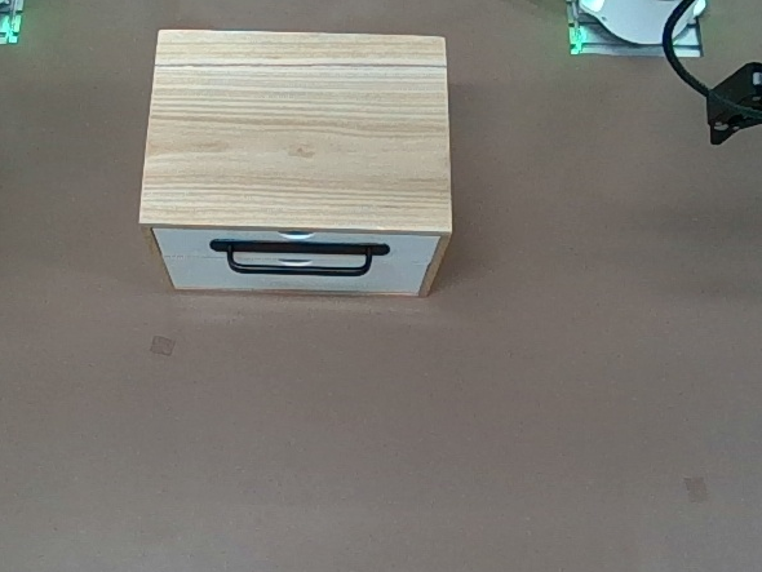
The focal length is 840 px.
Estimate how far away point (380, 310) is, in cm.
112.6
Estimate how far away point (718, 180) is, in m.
1.184
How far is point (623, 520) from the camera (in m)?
1.033
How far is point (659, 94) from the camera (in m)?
1.233
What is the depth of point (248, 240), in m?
0.969
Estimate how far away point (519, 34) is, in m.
1.266
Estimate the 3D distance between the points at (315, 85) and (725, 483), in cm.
70.3
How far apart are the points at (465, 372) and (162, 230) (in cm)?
43.5
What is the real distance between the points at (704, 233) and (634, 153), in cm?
14.7
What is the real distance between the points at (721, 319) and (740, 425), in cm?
14.2
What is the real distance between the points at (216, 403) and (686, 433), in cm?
60.1
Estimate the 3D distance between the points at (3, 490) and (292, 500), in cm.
36.0
